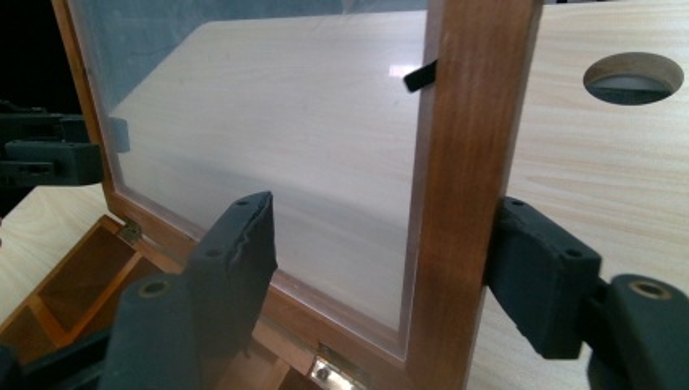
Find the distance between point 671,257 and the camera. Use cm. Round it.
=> The depth is 16 centimetres.
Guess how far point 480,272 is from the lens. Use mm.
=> About 76 millimetres from the camera.
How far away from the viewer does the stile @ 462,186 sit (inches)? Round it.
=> About 3 inches.
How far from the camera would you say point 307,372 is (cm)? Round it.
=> It's 13 centimetres away.
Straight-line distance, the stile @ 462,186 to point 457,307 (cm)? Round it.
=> About 3 centimetres.
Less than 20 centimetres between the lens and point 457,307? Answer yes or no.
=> Yes
